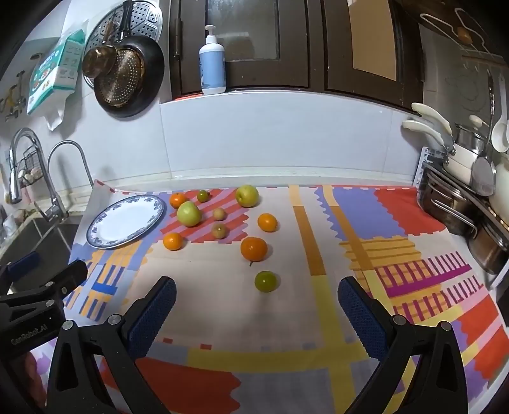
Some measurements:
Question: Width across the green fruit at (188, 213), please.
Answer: roughly 44 mm

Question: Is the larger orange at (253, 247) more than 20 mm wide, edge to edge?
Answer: yes

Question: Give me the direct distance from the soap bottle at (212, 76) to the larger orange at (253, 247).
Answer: roughly 385 mm

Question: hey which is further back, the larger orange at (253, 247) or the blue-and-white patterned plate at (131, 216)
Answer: the blue-and-white patterned plate

